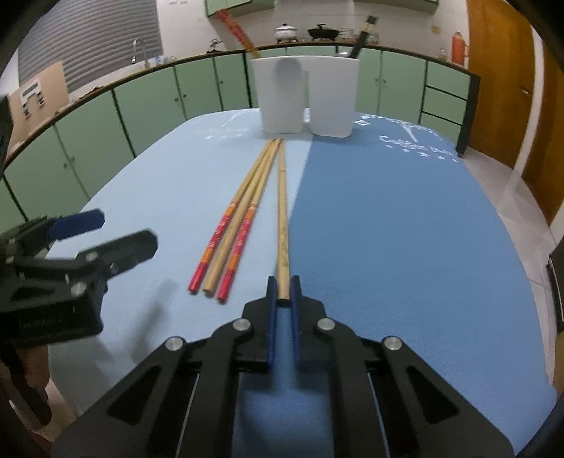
Query: Seen from the camera, which is farther off, the spot at 249,75 or the spot at 256,404?
Result: Farther: the spot at 249,75
Query: Check whether the distance from the camera to the spot at 456,171 exceeds 10cm. (yes/no)
Result: Yes.
Query: How far does the camera sit from the spot at 310,72, in cm?
Result: 23.2cm from the camera.
Query: Which is farther away in this picture, the spot at 381,349 or the spot at 423,319?
Result: It would be the spot at 423,319.
